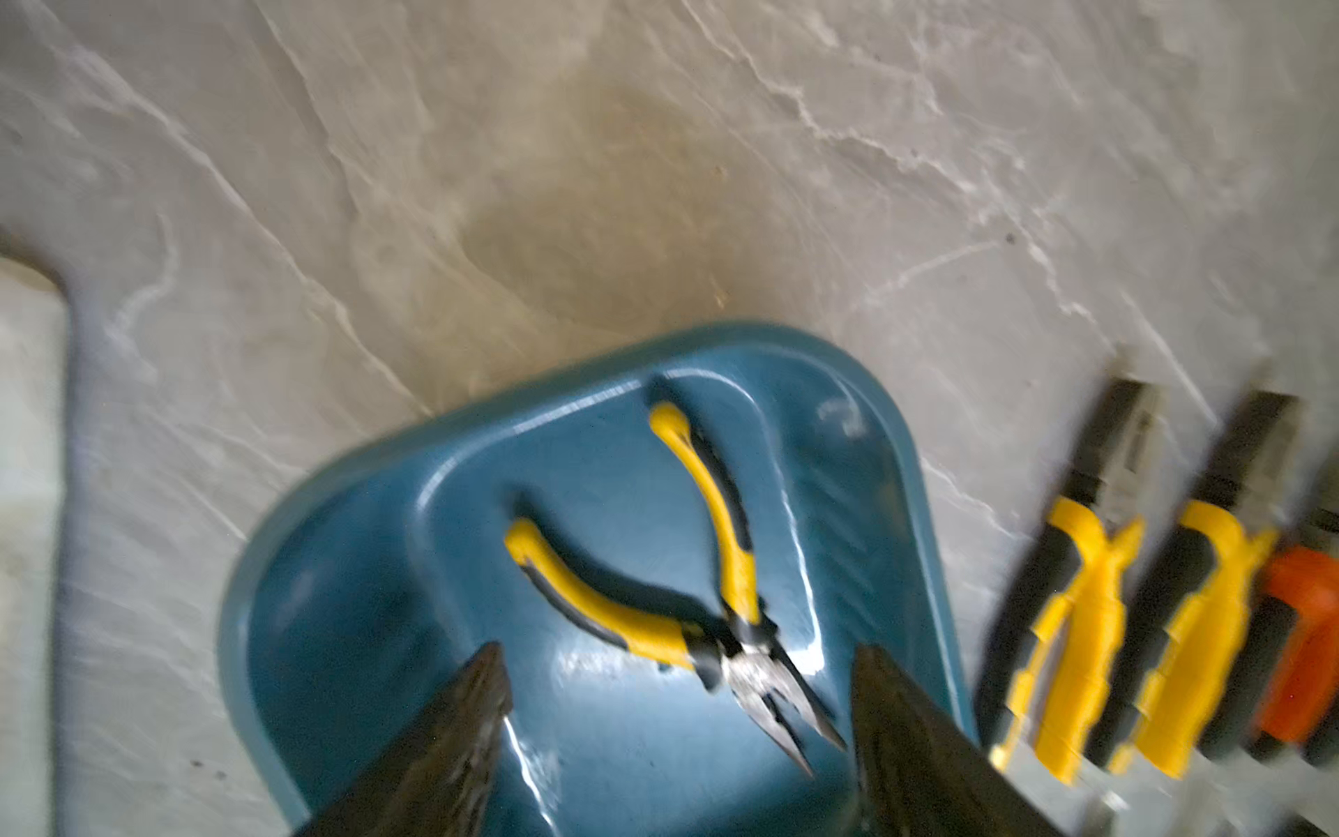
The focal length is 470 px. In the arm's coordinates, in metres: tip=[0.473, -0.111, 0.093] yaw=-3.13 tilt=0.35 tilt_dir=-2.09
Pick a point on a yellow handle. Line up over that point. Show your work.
Yellow handle: pixel (671, 428)
Going straight down, the gripper lands at: (633, 514)
Gap right in the picture ≈ 0.012 m
Gap up in the picture ≈ 0.031 m
Picture right, in the arm's axes = (cos(yaw), sin(yaw)) = (cos(-3.13), sin(-3.13)) = (-1.000, -0.012)
Picture up, in the arm's axes = (-sin(yaw), cos(yaw)) = (0.012, -1.000)
Move = gap right × picture right + gap up × picture up = 0.012 × (-1.000, -0.012) + 0.031 × (0.012, -1.000) = (-0.012, -0.031) m
Goal = tip + move = (0.473, -0.111) + (-0.012, -0.031) = (0.461, -0.142) m
Distance to move = √((-0.012)² + (-0.031)²) = 0.033 m
Lined up to begin with (within 0.02 m)? 0.033 ≥ 0.02, so no
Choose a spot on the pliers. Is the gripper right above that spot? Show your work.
Pliers: pixel (741, 658)
Going straight down, the gripper lands at: (633, 514)
Gap right in the picture ≈ 0.040 m
Gap up in the picture ≈ -0.057 m
Picture right, in the arm's axes = (cos(yaw), sin(yaw)) = (cos(-3.13), sin(-3.13)) = (-1.000, -0.012)
Picture up, in the arm's axes = (-sin(yaw), cos(yaw)) = (0.012, -1.000)
Move = gap right × picture right + gap up × picture up = 0.040 × (-1.000, -0.012) + (-0.057) × (0.012, -1.000) = (-0.041, 0.057) m
Goal = tip + move = (0.473, -0.111) + (-0.041, 0.057) = (0.432, -0.054) m
Distance to move = √((-0.041)² + 0.057²) = 0.070 m
Lined up (within 0.02 m)? 0.070 ≥ 0.02, so no
